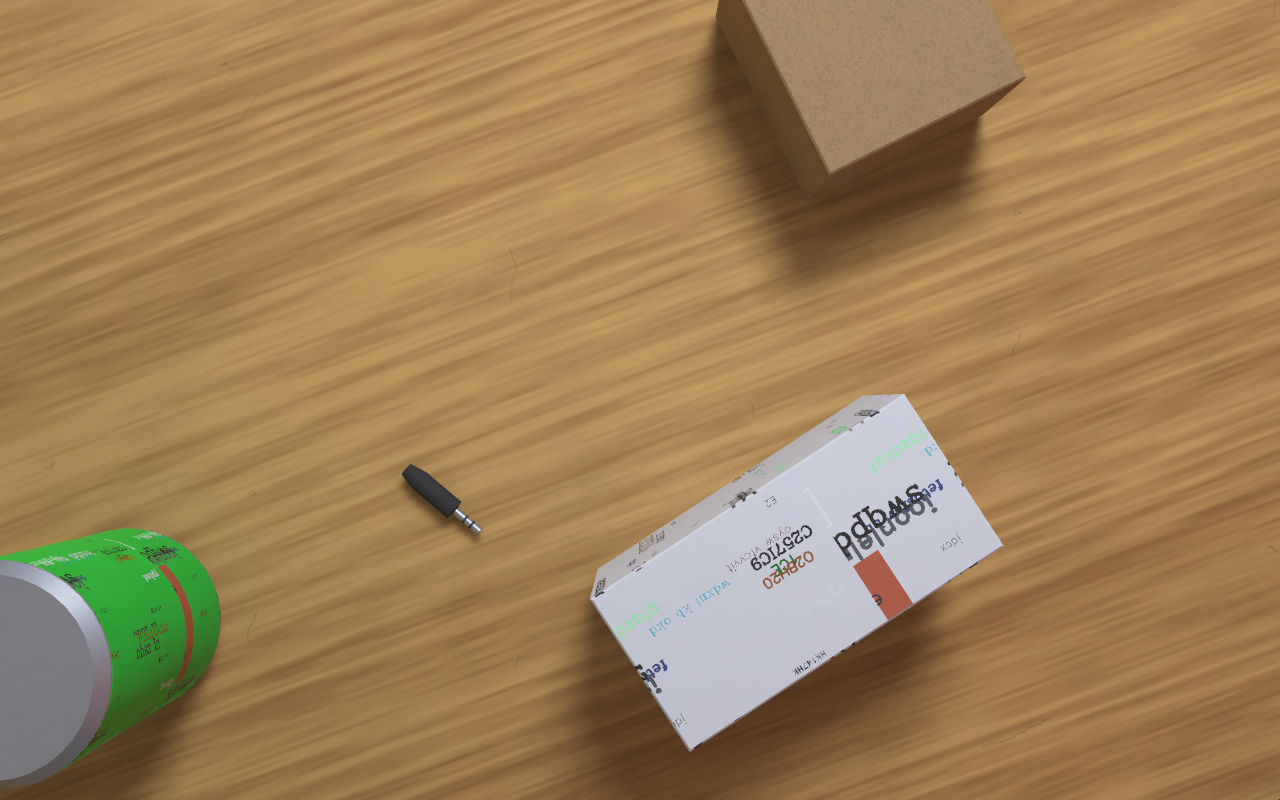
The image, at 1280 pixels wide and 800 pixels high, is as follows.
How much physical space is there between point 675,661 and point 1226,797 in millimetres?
252

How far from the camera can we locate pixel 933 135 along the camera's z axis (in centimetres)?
48.0

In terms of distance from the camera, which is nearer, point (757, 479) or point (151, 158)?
point (757, 479)

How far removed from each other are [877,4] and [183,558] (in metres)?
0.34

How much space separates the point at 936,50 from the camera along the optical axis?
438mm

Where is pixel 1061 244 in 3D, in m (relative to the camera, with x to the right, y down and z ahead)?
(0.173, -0.064, 0.496)

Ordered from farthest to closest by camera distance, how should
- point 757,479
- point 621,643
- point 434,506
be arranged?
point 434,506 → point 757,479 → point 621,643

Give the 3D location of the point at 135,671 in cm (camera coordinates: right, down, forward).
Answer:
(-17.0, 9.2, 40.8)

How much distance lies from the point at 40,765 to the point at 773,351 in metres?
0.30

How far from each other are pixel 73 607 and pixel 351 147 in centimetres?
21.2

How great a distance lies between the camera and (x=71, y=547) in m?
0.43

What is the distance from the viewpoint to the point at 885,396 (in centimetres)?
44.3

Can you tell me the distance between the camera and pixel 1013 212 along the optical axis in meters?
0.50

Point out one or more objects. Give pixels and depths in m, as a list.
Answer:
- can (96,643): 0.387 m
- plug (437,496): 0.487 m

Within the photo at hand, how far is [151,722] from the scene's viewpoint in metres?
0.49

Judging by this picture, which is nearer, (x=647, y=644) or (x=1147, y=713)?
(x=647, y=644)

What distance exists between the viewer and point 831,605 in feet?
1.37

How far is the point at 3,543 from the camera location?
0.50m
